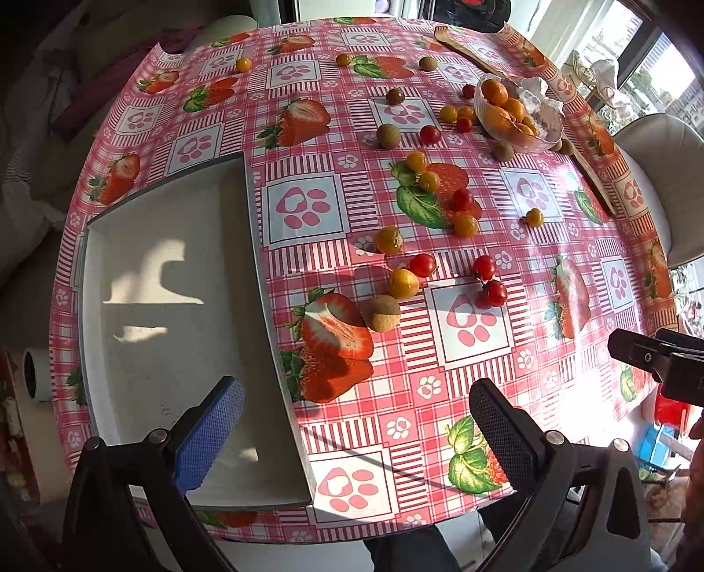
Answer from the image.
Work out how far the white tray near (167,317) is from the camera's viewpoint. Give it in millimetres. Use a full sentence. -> The white tray near (167,317) appears at a camera distance of 202 millimetres.
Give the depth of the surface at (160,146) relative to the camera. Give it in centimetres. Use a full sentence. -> The estimated depth of the surface at (160,146) from the camera is 24.9 centimetres.
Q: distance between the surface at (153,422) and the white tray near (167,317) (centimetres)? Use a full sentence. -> Between the surface at (153,422) and the white tray near (167,317), the distance is 10.1 centimetres.
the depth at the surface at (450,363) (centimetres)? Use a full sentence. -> The distance between the lens and the surface at (450,363) is 20.9 centimetres.
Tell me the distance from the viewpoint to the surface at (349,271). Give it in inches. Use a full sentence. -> Relative to the camera, the surface at (349,271) sits at a depth of 8.7 inches.
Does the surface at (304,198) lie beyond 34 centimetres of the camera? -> No.
